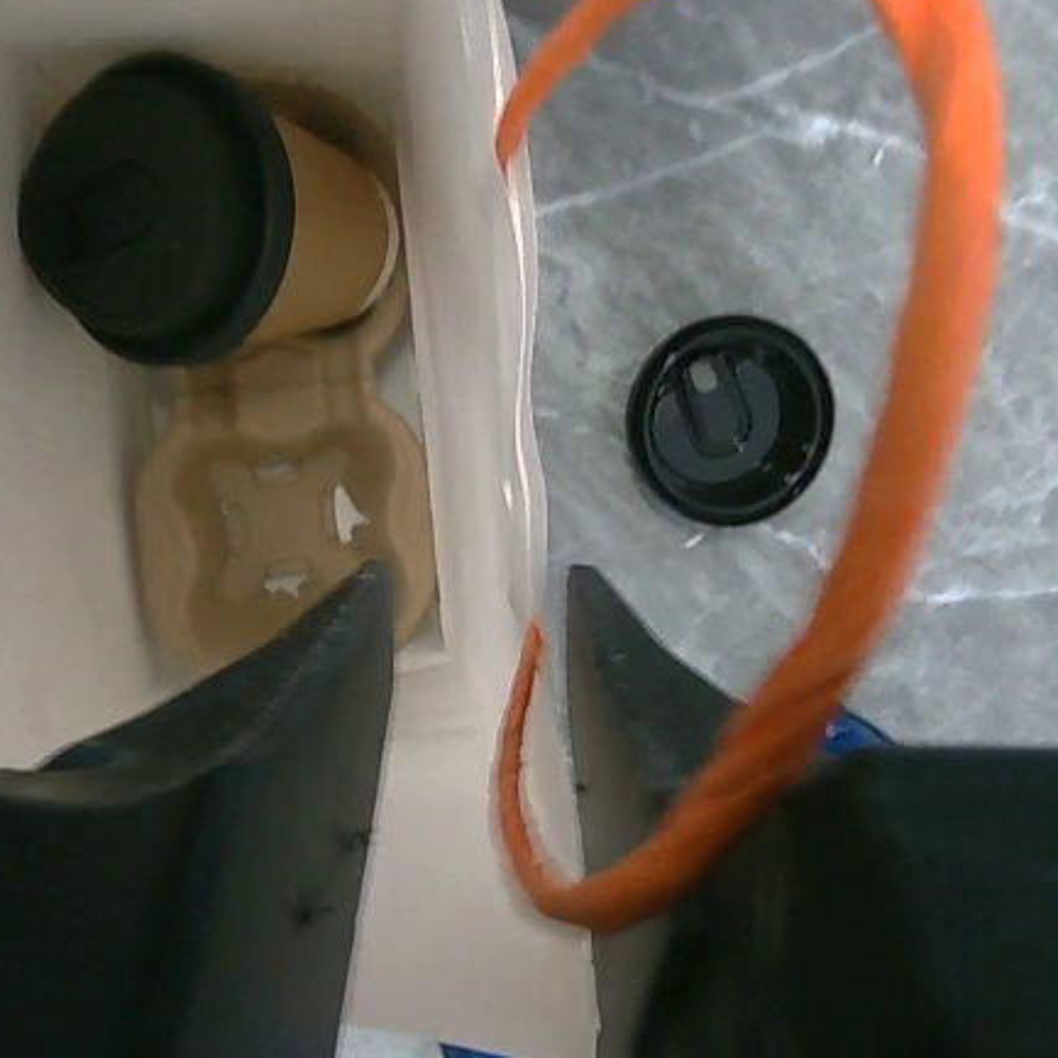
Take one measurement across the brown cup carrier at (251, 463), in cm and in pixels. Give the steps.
Physical size ≈ 10.3 cm
Opposite edges: (139, 475), (421, 447)
Apparent size = √((421 - 139)² + (475 - 447)²) = 283 px
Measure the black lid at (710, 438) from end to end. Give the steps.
Physical size ≈ 8.8 cm
Opposite edges: (657, 493), (805, 344)
Apparent size = √((805 - 657)² + (493 - 344)²) = 210 px
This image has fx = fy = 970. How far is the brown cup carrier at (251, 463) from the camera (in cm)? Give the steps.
Depth = focal length · physical size / apparent size = 970 · 10.3 / 283 = 35.3 cm
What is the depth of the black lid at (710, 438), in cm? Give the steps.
Depth = focal length · physical size / apparent size = 970 · 8.8 / 210 = 40.6 cm
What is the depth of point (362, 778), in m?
0.12
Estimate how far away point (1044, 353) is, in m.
0.44
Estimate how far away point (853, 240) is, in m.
0.42
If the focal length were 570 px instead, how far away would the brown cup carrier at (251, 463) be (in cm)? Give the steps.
Depth = focal length · physical size / apparent size = 570 · 10.3 / 283 = 20.7 cm
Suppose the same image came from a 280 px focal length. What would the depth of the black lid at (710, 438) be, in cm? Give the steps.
Depth = focal length · physical size / apparent size = 280 · 8.8 / 210 = 11.7 cm
